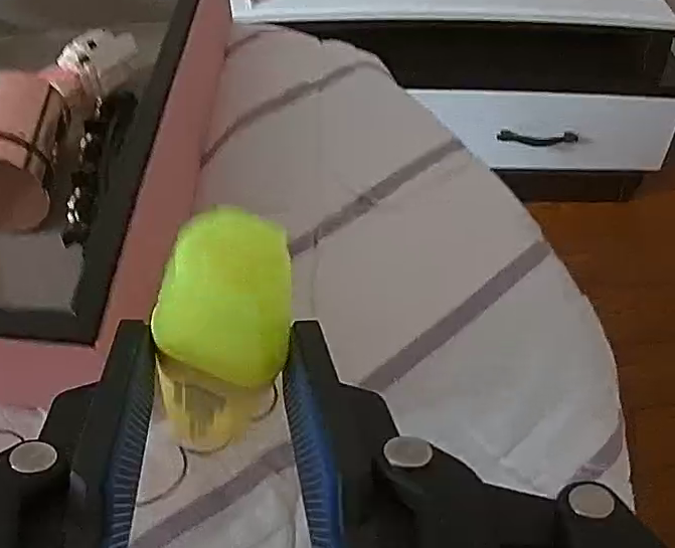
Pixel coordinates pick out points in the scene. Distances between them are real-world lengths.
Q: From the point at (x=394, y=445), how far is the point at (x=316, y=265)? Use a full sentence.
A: The segment joining the point at (x=394, y=445) and the point at (x=316, y=265) has a length of 14.0 cm.
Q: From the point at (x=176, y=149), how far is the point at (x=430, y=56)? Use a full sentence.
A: The segment joining the point at (x=176, y=149) and the point at (x=430, y=56) has a length of 84.6 cm.
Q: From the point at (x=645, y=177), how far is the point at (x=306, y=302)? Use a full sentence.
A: The segment joining the point at (x=645, y=177) and the point at (x=306, y=302) has a length of 122.0 cm.
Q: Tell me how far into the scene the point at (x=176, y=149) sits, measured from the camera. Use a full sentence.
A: Judging by eye, the point at (x=176, y=149) is 21.2 cm from the camera.
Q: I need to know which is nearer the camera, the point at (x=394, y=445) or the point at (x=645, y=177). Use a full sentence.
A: Of the point at (x=394, y=445) and the point at (x=645, y=177), the lower depth value goes to the point at (x=394, y=445).
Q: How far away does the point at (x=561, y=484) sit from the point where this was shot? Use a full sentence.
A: The range from the camera to the point at (x=561, y=484) is 17.0 cm.
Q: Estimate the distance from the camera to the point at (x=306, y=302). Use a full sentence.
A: Relative to the camera, the point at (x=306, y=302) sits at a depth of 20.9 cm.
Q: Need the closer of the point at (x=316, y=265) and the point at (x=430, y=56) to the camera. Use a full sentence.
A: Of the point at (x=316, y=265) and the point at (x=430, y=56), the lower depth value goes to the point at (x=316, y=265).
